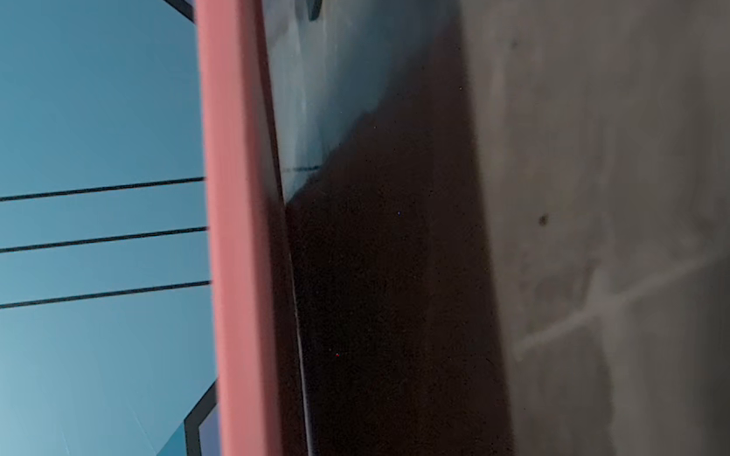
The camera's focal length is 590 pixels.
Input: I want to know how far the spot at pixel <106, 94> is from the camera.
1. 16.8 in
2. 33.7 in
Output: 1
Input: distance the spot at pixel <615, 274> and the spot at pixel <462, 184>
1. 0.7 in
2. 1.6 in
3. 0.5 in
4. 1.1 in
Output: 2
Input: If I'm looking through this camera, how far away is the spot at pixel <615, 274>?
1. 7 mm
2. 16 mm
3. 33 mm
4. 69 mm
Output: 4
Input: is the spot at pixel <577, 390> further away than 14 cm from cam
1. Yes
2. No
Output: 2
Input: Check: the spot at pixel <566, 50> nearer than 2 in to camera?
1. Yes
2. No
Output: 2
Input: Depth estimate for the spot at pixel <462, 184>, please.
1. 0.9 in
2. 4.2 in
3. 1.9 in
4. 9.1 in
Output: 2
